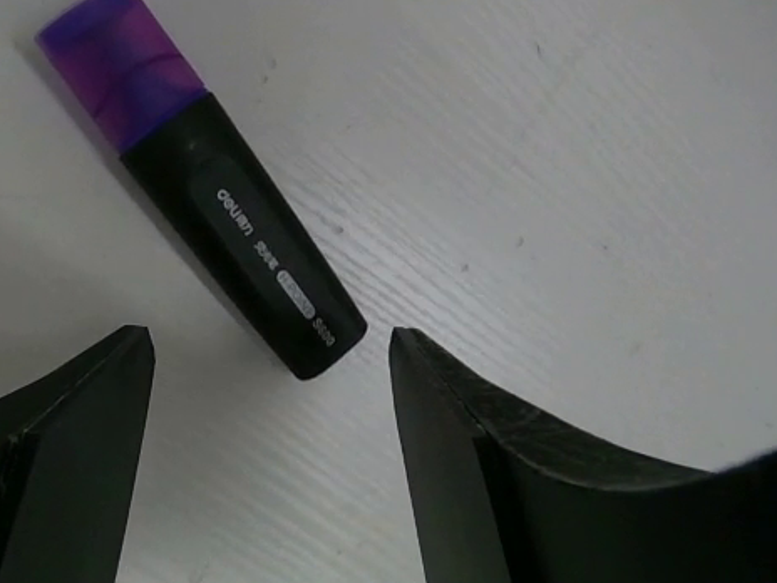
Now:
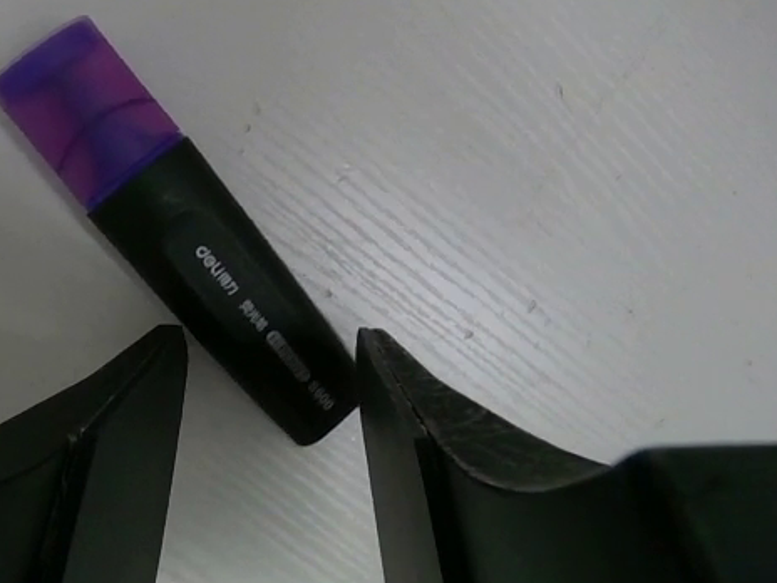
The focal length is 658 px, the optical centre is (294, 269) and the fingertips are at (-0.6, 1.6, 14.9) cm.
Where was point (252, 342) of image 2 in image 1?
[264, 280]
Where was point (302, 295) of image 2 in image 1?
[308, 241]
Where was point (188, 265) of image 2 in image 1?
[209, 206]
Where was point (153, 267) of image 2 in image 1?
[177, 207]
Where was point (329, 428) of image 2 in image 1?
[330, 362]
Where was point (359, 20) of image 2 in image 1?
out of view
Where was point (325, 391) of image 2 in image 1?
[327, 328]
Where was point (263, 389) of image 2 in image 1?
[272, 323]
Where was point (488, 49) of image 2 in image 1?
[474, 10]
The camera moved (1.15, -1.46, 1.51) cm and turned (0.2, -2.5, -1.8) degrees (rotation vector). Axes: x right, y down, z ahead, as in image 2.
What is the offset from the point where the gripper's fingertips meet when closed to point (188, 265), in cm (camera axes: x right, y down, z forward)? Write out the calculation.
Same point in image 1: (209, 206)
Lens distortion: small
Corrected for the turn = (209, 206) rotated by (-0.2, 2.5, 1.8) degrees = (240, 206)
Disparity in y = 206 − 265 = -59 px
Pixels from centre = 206 − 269 = -63 px
Depth = (focal length × move down − pixels from centre × move ahead) ÷ disparity = (658 × (-1.46) − (-63) × 1.51) ÷ (-59) = (-960.68 − (-95.13)) ÷ (-59) = -865.55 ÷ (-59) = 14.7 cm
Right of the camera = (x − centre x) × depth ÷ focal length = (188 − 294) × 14.7 ÷ 658 = -2.4 cm
Down from the camera = (y − centre y) × depth ÷ focal length = (265 − 269) × 14.7 ÷ 658 = -0.1 cm
From the fingertips = (right, down, depth) − fingertips = (-2.4, -0.1, 14.7) − (-0.6, 1.6, 14.9) = (-1.8, -1.7, -0.2) cm
Between the fingers? maybe
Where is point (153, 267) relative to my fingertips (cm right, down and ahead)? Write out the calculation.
Same point in image 1: (177, 207)
Lens distortion: small
Corrected for the turn = (177, 207) rotated by (-0.2, 2.5, 1.8) degrees = (208, 207)
Disparity in y = 207 − 267 = -60 px
Pixels from centre = 207 − 269 = -62 px
Depth = (focal length × move down − pixels from centre × move ahead) ÷ disparity = (658 × (-1.46) − (-62) × 1.51) ÷ (-60) = (-960.68 − (-93.62)) ÷ (-60) = -867.06 ÷ (-60) = 14.5 cm
Right of the camera = (x − centre x) × depth ÷ focal length = (153 − 294) × 14.5 ÷ 658 = -3.1 cm
Down from the camera = (y − centre y) × depth ÷ focal length = (267 − 269) × 14.5 ÷ 658 = 0.0 cm
From the fingertips = (right, down, depth) − fingertips = (-3.1, 0.0, 14.5) − (-0.6, 1.6, 14.9) = (-2.5, -1.6, -0.4) cm
Between the fingers? maybe
